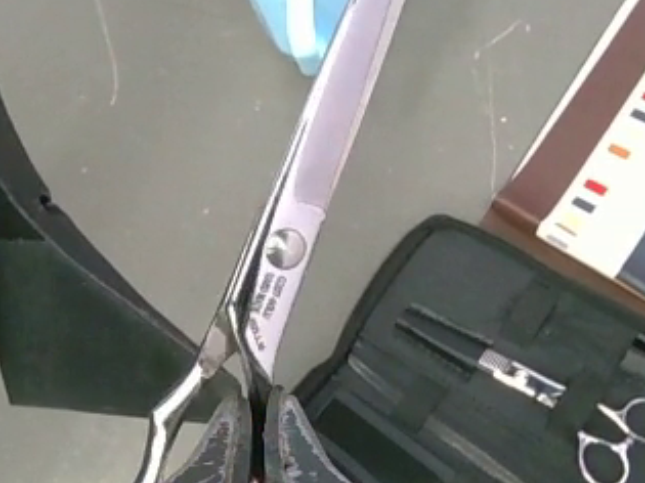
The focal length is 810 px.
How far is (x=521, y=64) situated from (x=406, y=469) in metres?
0.280

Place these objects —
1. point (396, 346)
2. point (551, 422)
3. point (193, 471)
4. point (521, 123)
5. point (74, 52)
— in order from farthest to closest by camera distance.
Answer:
point (74, 52), point (521, 123), point (396, 346), point (551, 422), point (193, 471)

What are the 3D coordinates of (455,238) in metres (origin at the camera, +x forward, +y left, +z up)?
(0.495, -0.080, 0.001)

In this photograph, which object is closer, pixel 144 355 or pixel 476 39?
pixel 144 355

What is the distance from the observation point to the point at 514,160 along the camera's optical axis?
1.712 ft

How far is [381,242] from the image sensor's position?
0.517 m

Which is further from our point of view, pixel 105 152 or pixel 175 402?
pixel 105 152

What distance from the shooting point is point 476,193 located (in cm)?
51.8

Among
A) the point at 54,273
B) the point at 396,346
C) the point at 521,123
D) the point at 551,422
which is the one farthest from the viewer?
the point at 521,123

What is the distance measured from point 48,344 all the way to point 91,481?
0.962 feet

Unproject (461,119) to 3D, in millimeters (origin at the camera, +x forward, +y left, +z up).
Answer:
(541, -91, 79)

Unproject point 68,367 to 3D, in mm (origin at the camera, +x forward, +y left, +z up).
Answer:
(232, 75, -37)

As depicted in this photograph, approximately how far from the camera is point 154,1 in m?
0.638

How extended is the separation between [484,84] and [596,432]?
0.787 ft

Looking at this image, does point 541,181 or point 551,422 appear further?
point 541,181

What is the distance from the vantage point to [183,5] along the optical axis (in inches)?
24.78

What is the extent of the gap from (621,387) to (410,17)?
0.966ft

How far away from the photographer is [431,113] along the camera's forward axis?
0.548 metres

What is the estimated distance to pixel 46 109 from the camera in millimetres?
617

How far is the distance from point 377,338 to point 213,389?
10.76 inches

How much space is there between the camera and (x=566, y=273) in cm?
48.1

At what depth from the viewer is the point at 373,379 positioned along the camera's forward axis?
476 millimetres

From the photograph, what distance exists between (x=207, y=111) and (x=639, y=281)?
0.312m
